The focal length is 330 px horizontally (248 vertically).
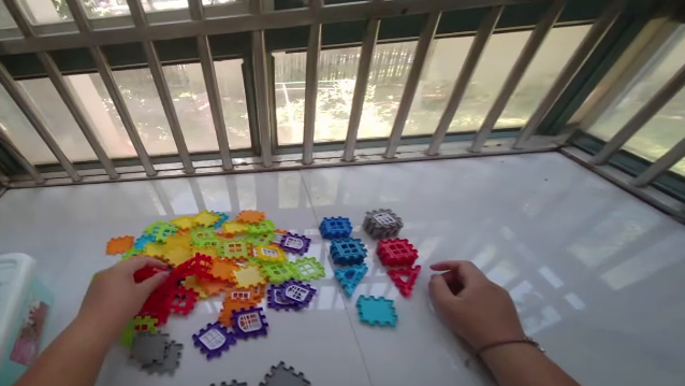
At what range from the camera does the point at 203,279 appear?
1.699 ft

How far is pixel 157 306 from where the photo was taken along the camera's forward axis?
46.8cm

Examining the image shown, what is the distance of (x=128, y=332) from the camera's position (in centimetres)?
42.3

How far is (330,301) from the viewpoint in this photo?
626mm

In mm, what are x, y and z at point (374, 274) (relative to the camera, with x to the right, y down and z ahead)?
(44, 174, 590)

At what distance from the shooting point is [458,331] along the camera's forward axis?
510 mm

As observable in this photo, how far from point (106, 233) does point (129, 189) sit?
0.175 metres

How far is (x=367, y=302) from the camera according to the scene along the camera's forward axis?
0.544 m

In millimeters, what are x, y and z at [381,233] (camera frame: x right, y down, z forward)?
(61, 98, 659)

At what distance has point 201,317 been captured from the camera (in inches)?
18.71

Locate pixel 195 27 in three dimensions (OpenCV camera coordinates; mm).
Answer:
(-239, -367, 503)

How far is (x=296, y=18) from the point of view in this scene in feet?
1.823

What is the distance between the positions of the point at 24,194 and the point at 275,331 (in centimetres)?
78.3

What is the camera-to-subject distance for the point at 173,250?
0.545 m
